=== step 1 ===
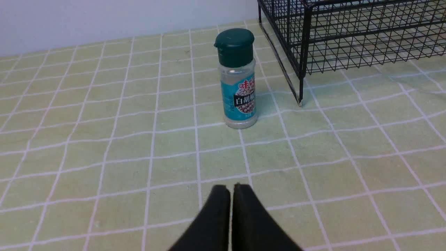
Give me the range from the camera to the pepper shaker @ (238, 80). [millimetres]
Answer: 305
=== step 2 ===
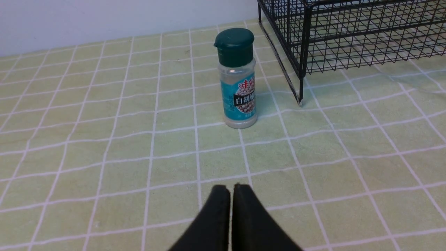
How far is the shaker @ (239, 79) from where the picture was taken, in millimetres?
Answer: 303
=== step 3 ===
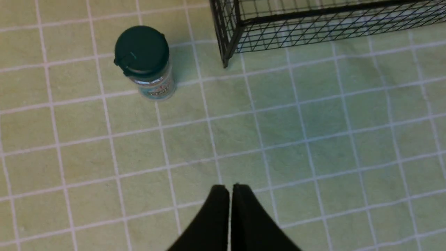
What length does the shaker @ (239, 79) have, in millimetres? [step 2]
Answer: 107
